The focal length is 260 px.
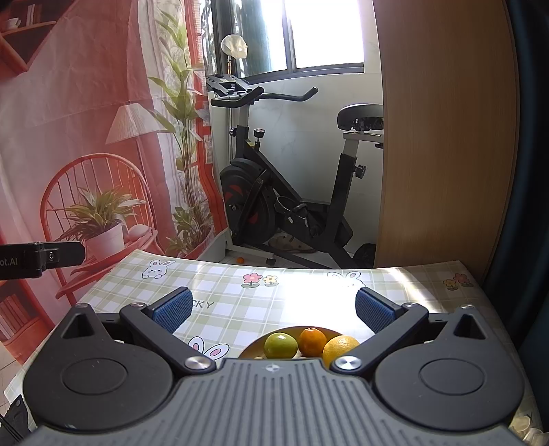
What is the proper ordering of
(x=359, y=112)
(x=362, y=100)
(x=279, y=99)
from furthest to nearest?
(x=279, y=99)
(x=362, y=100)
(x=359, y=112)

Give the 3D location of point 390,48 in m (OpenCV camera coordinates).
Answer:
(0.244, -0.372, 0.397)

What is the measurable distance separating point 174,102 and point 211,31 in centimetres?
96.7

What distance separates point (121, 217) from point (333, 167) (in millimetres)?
1024

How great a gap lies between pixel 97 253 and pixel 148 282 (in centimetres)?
28.7

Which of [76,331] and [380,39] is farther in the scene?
[380,39]

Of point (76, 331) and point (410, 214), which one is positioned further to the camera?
point (410, 214)

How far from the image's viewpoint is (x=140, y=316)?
0.08m

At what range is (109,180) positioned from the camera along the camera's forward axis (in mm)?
675

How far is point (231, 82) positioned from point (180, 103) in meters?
0.36

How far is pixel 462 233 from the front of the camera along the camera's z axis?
1.511ft

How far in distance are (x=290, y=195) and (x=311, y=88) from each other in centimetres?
51.0

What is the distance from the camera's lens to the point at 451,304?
375mm

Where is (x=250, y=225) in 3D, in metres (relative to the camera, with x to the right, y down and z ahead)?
(-0.121, -0.008, 1.397)

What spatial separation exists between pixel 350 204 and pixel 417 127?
87.3 centimetres

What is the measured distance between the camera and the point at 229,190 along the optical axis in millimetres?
1387

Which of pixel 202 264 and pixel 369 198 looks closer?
pixel 202 264

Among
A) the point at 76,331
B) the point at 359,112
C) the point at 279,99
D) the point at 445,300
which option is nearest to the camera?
the point at 76,331

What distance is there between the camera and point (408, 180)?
1.653 feet

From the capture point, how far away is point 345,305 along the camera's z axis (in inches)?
16.97

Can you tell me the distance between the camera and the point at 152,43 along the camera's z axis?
0.70 metres

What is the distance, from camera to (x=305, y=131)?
4.238ft

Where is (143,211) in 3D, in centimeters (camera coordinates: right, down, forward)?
(-44.4, -5.3, 80.3)
